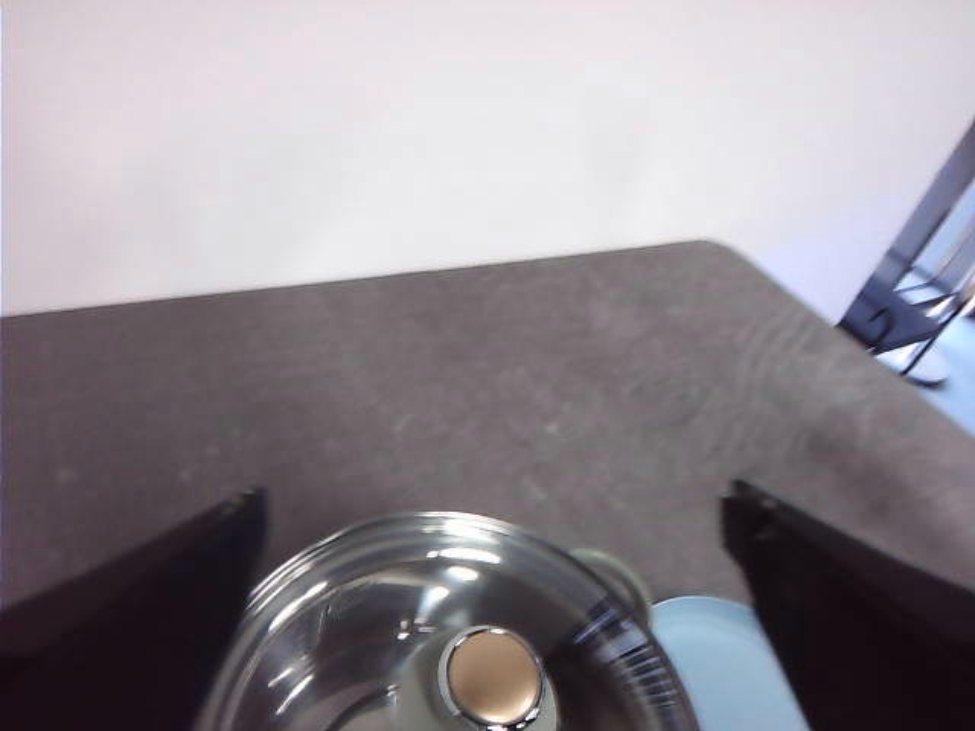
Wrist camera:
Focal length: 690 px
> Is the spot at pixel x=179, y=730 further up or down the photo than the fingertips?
down
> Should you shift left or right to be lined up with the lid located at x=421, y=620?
left
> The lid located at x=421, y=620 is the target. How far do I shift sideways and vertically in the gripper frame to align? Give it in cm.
left by 4.5 cm, down by 20.5 cm
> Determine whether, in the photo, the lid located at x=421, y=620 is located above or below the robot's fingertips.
below
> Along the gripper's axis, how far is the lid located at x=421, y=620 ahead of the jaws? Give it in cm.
20.7 cm
